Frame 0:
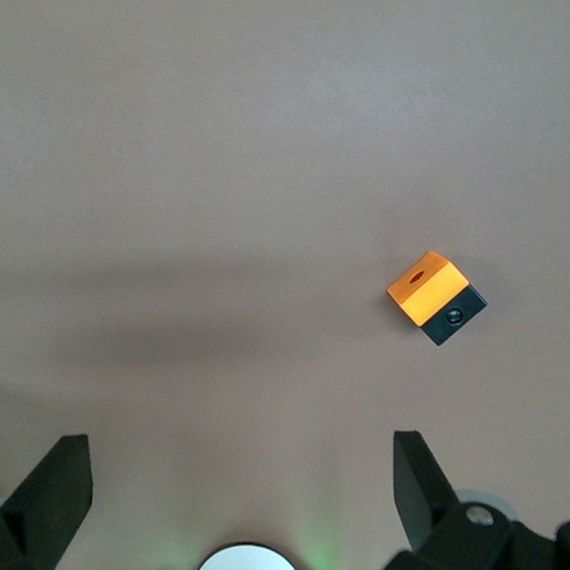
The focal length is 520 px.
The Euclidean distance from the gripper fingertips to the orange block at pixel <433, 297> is 0.427 m.
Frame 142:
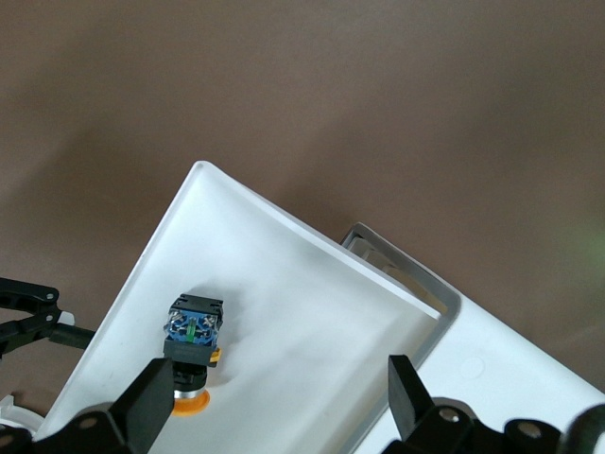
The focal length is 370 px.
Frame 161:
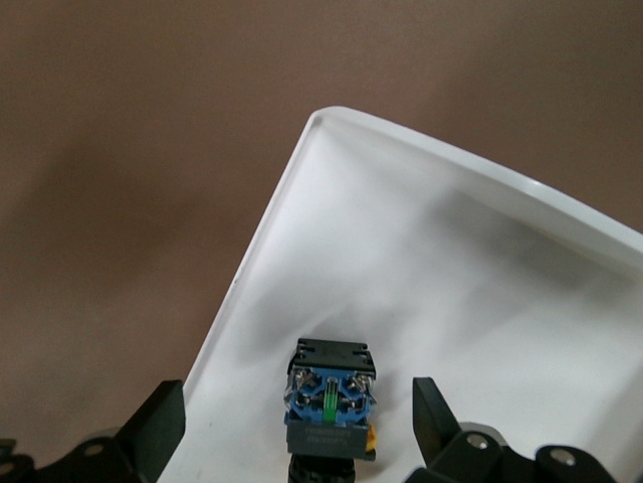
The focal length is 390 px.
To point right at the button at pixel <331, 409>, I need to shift 0.014 m right and 0.006 m down.
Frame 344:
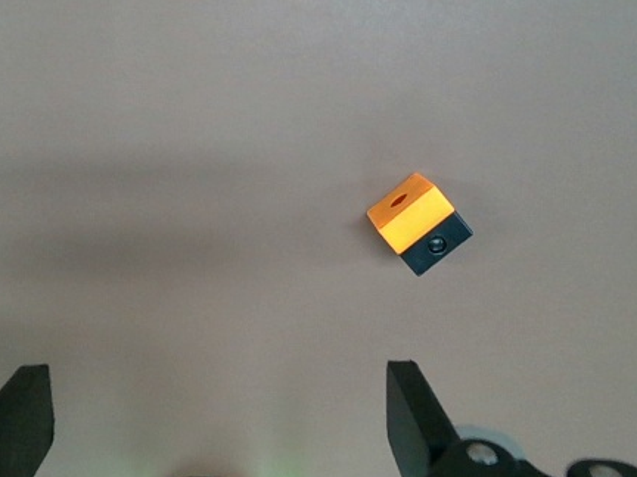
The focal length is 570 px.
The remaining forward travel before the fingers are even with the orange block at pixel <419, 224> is 0.394 m.
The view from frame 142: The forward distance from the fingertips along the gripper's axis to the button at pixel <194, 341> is 0.085 m.
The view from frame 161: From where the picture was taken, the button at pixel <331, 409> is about 0.156 m away.
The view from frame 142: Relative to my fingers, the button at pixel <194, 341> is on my left.
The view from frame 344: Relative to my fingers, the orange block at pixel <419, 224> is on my right.
